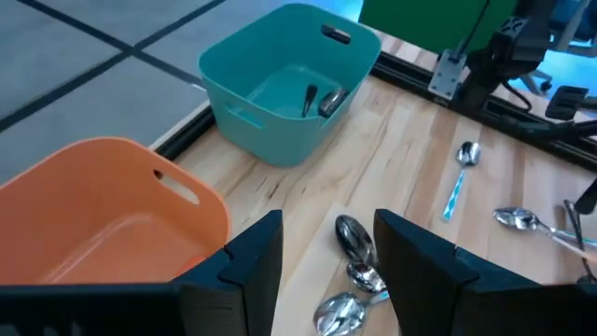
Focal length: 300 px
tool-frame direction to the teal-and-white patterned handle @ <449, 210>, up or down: down
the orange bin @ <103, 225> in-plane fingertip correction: 9.4 in left, then 4.8 in down
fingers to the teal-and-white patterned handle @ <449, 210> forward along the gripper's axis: 12.0 in
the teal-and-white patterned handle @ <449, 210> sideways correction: 8.2 in right
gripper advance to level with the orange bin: 8.1 in
